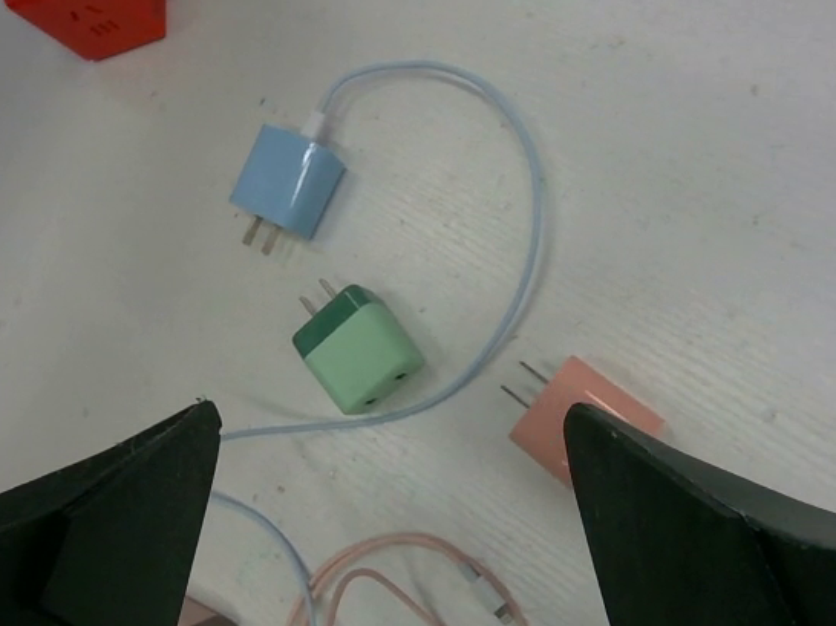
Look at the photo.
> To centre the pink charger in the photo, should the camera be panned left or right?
Right.
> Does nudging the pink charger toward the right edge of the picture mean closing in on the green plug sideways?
No.
